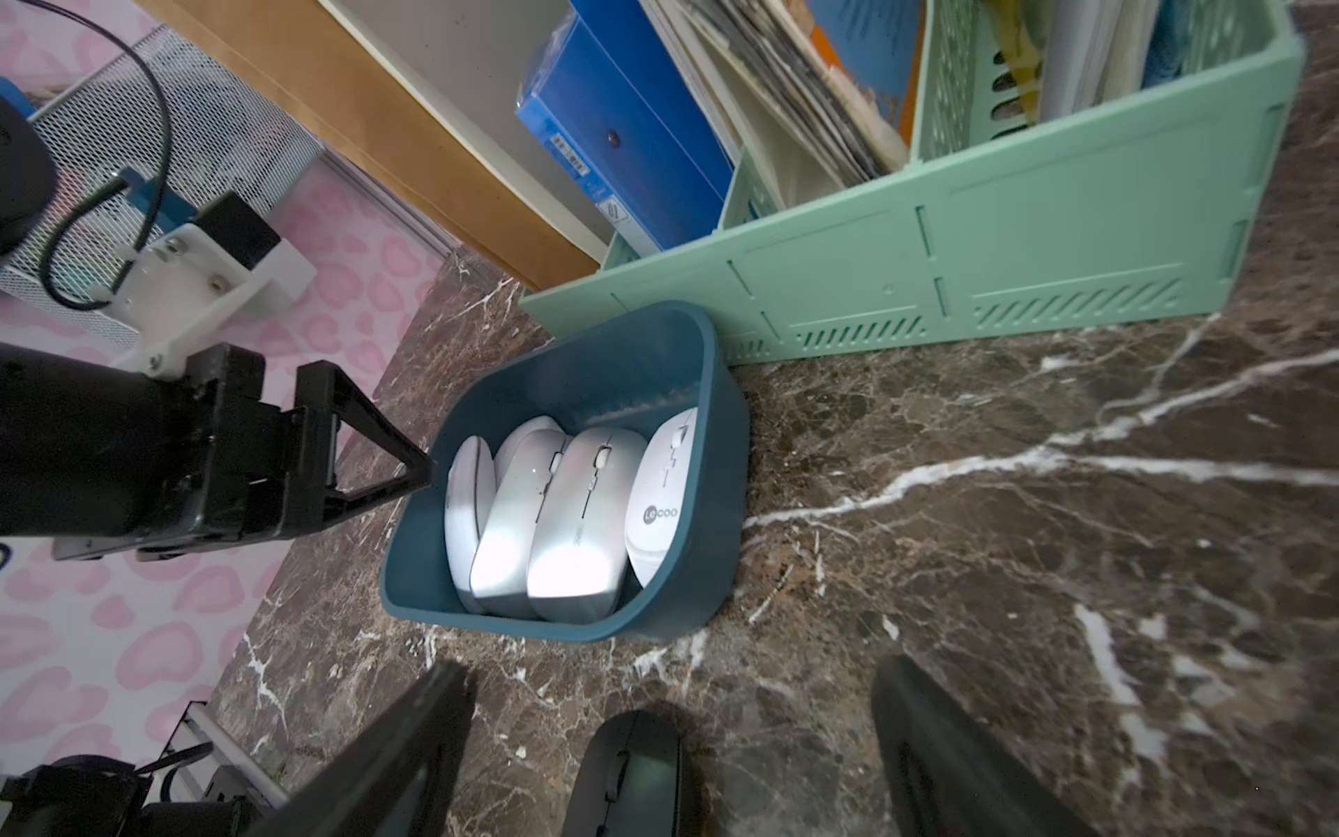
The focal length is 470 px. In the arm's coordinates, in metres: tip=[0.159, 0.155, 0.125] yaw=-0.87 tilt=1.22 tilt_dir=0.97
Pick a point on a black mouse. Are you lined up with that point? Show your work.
Black mouse: at (634, 794)
Where the gripper would land if lowered vertically: (858, 748)
Error right in the image: about -0.084 m
Error up in the image: about -0.013 m
Image right, in the arm's axes = (cos(yaw), sin(yaw)) = (cos(-0.87), sin(-0.87)) = (0.645, -0.764)
Image up, in the arm's axes = (-sin(yaw), cos(yaw)) = (0.764, 0.645)
Move = error right * image right + error up * image up = -0.084 * (0.645, -0.764) + (-0.013) * (0.764, 0.645) = (-0.064, 0.056) m
New position = tip + move = (0.159, 0.155) + (-0.064, 0.056) = (0.095, 0.211) m
Distance to move = sqrt((-0.064)^2 + 0.056^2) = 0.085 m
Lined up (within 0.02 m)? 0.085 >= 0.02, so no
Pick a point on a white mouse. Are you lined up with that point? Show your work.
White mouse: at (662, 472)
Where the gripper would land if lowered vertically: (858, 748)
Error right in the image: about -0.061 m
Error up in the image: about 0.112 m
Image right, in the arm's axes = (cos(yaw), sin(yaw)) = (cos(-0.87), sin(-0.87)) = (0.645, -0.764)
Image up, in the arm's axes = (-sin(yaw), cos(yaw)) = (0.764, 0.645)
Move = error right * image right + error up * image up = -0.061 * (0.645, -0.764) + 0.112 * (0.764, 0.645) = (0.046, 0.119) m
New position = tip + move = (0.159, 0.155) + (0.046, 0.119) = (0.205, 0.274) m
Distance to move = sqrt(0.046^2 + 0.119^2) = 0.128 m
Lined up (within 0.02 m)? 0.128 >= 0.02, so no
